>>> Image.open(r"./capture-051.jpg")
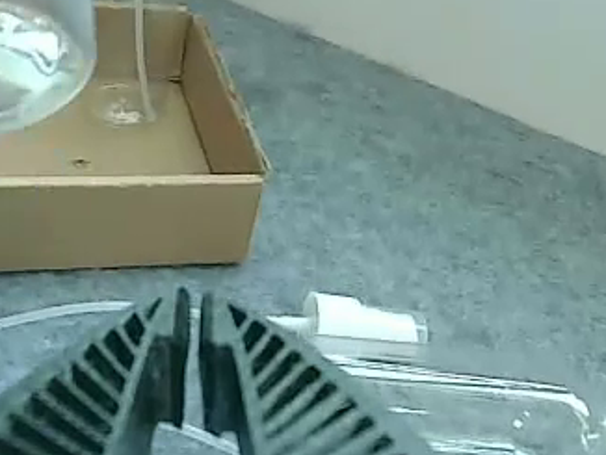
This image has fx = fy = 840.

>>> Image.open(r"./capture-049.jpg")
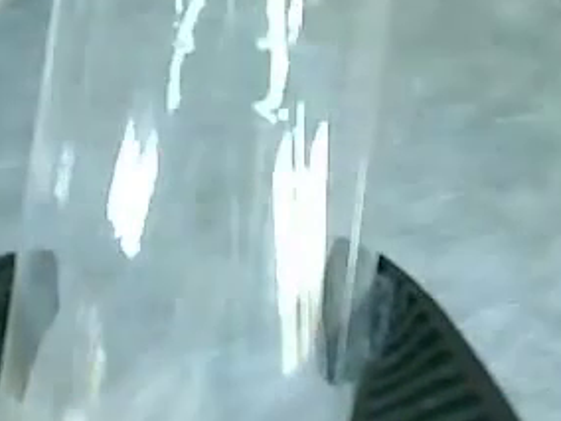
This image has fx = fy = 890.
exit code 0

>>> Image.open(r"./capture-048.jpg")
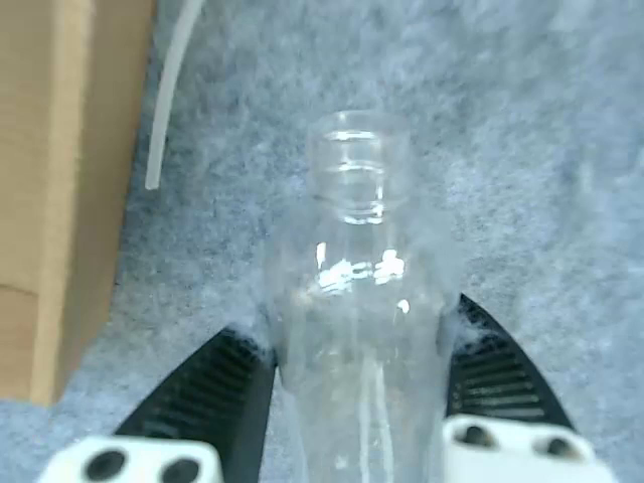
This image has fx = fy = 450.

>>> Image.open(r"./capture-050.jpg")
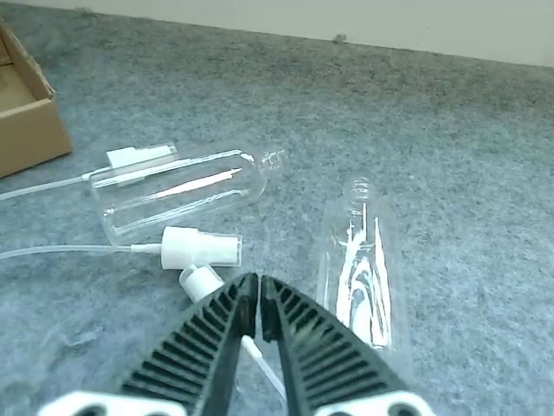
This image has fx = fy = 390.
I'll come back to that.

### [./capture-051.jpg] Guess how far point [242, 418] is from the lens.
10.5 centimeters

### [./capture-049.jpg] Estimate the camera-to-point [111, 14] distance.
15.5 centimeters

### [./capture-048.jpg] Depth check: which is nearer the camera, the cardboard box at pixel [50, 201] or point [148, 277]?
The cardboard box at pixel [50, 201]

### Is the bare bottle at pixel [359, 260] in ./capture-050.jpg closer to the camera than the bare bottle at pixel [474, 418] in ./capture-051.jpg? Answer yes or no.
Yes

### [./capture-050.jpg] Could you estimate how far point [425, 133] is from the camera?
30.7 centimeters

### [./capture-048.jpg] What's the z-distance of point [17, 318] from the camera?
14.0 centimeters

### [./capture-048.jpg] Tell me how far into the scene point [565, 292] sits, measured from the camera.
14.8 centimeters

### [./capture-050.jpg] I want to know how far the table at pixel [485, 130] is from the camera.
31.4 centimeters

